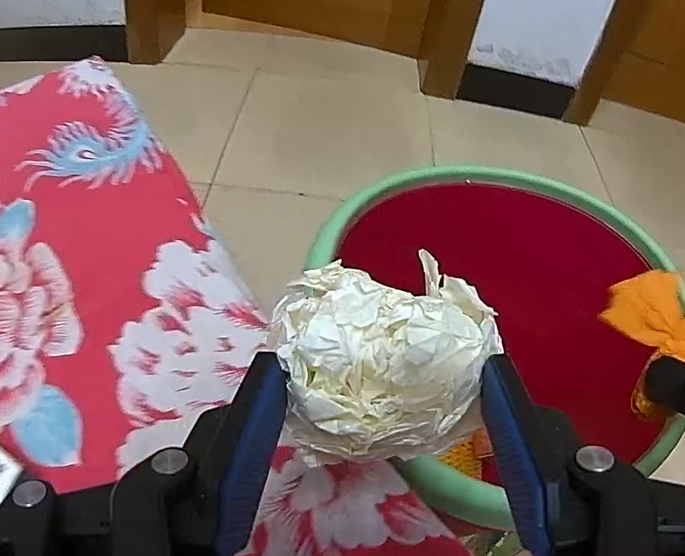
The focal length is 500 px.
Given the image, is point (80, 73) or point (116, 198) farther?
point (80, 73)

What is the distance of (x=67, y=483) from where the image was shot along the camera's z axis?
0.169 metres

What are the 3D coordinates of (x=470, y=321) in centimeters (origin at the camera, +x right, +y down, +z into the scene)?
(3.2, 1.1, 12.4)

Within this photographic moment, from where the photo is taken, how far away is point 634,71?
141.1cm

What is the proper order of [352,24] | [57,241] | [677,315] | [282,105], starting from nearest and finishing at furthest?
1. [677,315]
2. [57,241]
3. [282,105]
4. [352,24]

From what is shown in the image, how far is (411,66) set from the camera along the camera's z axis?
57.54 inches

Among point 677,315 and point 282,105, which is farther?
point 282,105

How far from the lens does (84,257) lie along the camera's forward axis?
236 millimetres

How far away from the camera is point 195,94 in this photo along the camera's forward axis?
125.0cm

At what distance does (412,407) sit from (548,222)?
11.05 inches

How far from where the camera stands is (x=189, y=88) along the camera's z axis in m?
1.266

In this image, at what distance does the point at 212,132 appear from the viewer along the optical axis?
116.1 cm

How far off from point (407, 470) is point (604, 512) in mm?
149

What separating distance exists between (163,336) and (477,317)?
14.6 cm

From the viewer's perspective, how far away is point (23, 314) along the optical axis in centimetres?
21.1

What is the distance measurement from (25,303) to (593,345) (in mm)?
392

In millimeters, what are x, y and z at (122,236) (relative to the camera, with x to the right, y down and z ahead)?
(-117, -20, 247)

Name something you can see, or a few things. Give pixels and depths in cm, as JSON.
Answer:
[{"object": "bin", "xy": [525, 180], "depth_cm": 34.2}, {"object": "crumpled cream paper ball", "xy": [386, 350], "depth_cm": 12.0}, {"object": "wad", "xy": [663, 310], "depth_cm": 18.0}]
